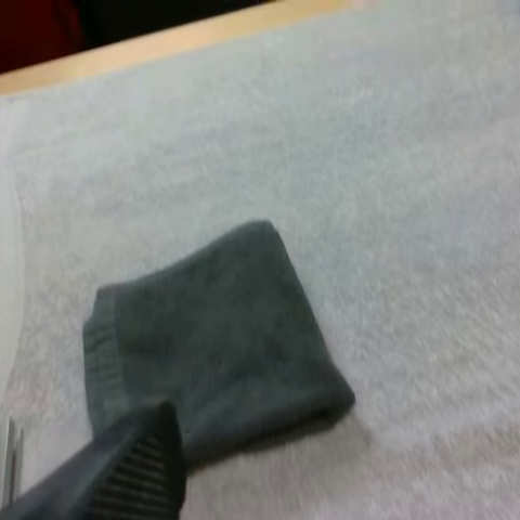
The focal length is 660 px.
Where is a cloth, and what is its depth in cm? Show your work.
Position in the image: (213, 335)
Endpoints: (90, 413), (312, 314)
Apparent size = √((312 - 90)² + (413 - 314)²) = 243 px
Actual size ≈ 14.5 cm
Distance from the camera = focal length · actual size / apparent size = 660 · 14.5 / 243 = 39.4 cm
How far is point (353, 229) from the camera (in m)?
0.491
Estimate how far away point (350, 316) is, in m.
0.437
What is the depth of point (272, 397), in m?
0.379
